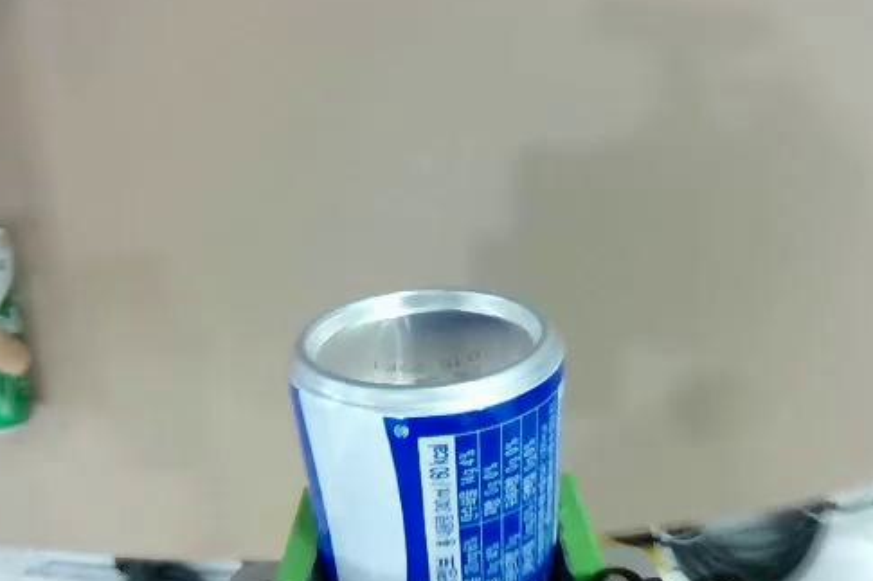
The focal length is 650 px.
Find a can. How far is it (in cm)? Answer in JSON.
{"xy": [427, 393], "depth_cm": 9.5}
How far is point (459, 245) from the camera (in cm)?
33.0
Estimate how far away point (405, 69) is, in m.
0.305
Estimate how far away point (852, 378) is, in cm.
32.3
